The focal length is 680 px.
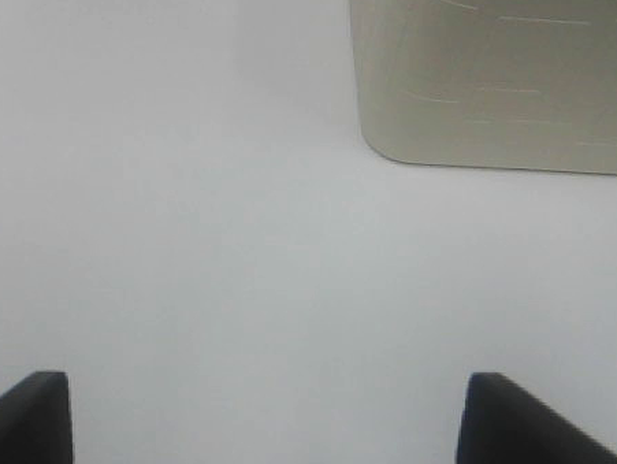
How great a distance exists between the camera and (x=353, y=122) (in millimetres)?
494

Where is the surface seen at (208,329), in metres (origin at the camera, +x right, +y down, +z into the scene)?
(-0.057, 0.056, 0.389)

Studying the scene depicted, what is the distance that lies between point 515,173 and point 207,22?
10.10 inches

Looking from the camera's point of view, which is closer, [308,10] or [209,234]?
[209,234]

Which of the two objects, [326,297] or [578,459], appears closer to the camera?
[578,459]

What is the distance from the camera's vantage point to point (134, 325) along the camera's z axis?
1.262 ft

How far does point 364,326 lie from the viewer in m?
0.40

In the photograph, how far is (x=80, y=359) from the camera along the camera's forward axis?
1.210 feet

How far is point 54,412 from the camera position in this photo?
10.6 centimetres

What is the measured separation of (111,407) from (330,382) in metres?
0.12

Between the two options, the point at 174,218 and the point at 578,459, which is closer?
the point at 578,459

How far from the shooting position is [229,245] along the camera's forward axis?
1.386ft

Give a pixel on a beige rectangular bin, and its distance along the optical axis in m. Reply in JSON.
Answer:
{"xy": [510, 62], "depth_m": 0.383}

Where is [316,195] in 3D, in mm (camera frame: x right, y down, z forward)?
(5, -24, 453)

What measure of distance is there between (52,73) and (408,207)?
0.27 meters

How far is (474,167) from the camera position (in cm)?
48.0

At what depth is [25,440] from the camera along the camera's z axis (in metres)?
0.10

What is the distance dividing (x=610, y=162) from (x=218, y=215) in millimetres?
263
